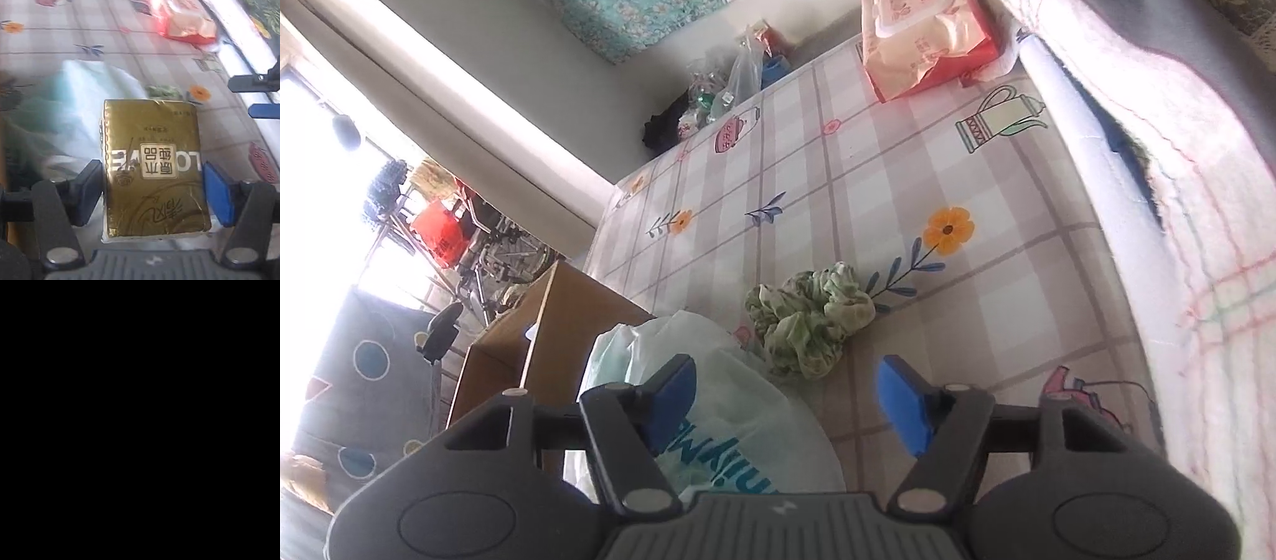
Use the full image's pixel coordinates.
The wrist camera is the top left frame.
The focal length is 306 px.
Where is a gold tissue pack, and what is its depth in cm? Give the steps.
Location: (154, 168)
Edges: (155, 100), (156, 237)
Span in pixels = √((156 − 155)² + (237 − 100)²) = 137 px
Actual span ≈ 6.5 cm
Depth = focal length × actual span / span in pixels = 306 × 6.5 / 137 = 14.5 cm
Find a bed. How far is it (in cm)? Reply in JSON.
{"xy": [85, 29], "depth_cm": 55.2}
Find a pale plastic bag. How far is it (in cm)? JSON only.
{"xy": [85, 98], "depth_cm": 27.0}
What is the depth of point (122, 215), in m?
0.128
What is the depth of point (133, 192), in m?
0.132
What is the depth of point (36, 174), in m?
0.226
